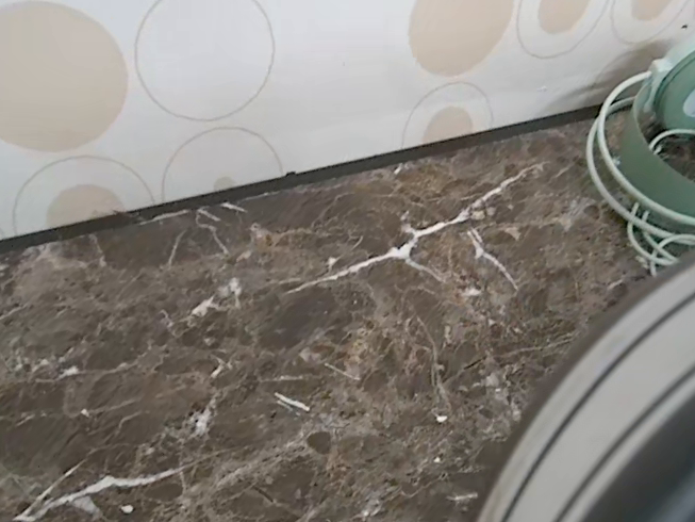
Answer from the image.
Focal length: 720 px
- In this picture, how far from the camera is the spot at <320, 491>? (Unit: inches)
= 17.7
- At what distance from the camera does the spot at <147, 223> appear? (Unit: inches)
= 23.3
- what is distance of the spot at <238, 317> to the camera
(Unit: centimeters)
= 53.7
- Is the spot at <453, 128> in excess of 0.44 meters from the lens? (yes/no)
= yes
